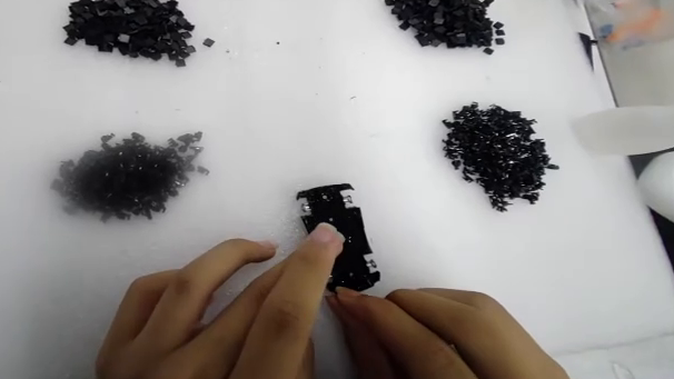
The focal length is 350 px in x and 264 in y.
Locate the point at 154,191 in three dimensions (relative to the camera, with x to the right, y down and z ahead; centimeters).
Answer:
(-9.3, 0.3, 16.6)

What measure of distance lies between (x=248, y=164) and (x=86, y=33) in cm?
13.6

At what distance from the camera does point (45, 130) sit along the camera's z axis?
147 millimetres

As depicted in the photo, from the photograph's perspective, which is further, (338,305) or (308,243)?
(338,305)

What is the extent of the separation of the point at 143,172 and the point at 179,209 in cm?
3.2

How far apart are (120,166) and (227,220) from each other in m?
0.07

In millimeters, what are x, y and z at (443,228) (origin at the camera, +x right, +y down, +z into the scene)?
(54, 25, 221)

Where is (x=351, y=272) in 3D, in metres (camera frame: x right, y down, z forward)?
(0.004, 0.054, 0.200)

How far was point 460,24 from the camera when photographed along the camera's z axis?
226mm

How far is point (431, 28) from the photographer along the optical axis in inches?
8.77

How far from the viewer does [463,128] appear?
0.23 metres

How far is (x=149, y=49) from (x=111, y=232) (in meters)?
0.13

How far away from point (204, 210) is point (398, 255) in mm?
107

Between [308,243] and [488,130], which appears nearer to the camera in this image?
[308,243]

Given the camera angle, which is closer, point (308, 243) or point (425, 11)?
point (308, 243)

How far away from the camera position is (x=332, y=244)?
158mm

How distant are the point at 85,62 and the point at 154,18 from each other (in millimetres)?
52

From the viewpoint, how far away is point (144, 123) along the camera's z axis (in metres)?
0.17

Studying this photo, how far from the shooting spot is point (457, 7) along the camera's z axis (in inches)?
8.77

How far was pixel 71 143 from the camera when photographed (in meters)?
0.15

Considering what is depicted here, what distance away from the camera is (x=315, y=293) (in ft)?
0.47
